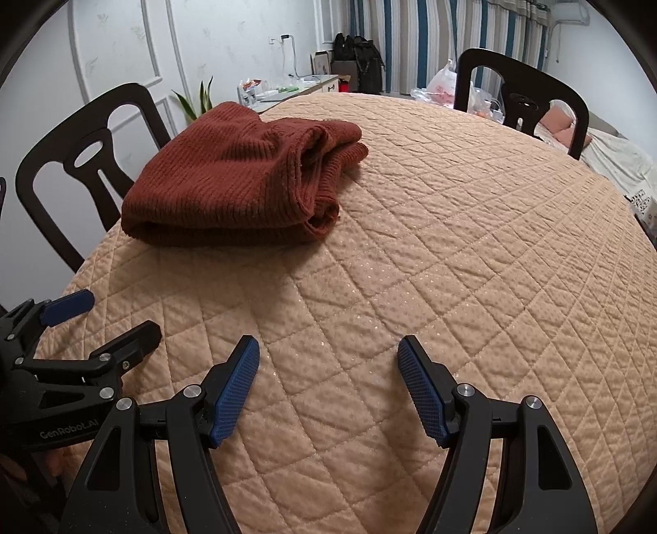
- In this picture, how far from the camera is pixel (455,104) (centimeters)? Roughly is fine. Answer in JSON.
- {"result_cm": 47}
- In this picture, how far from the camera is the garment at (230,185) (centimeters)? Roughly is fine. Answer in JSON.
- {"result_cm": 15}
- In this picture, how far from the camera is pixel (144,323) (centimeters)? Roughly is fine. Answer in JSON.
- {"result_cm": 12}
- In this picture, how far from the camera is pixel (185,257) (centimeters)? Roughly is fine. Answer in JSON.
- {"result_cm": 16}
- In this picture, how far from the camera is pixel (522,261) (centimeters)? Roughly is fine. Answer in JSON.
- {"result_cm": 14}
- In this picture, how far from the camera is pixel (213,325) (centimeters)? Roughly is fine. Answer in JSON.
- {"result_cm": 13}
